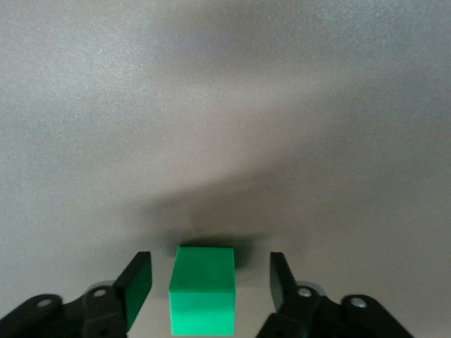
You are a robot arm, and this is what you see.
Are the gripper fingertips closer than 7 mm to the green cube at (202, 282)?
No

